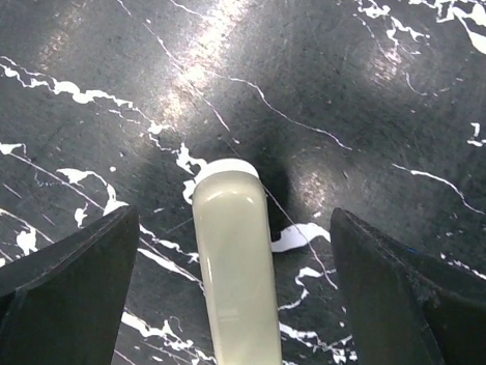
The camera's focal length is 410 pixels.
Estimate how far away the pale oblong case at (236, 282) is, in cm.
16.0
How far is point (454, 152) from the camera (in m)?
0.20
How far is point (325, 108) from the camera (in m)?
0.19
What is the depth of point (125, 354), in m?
0.21
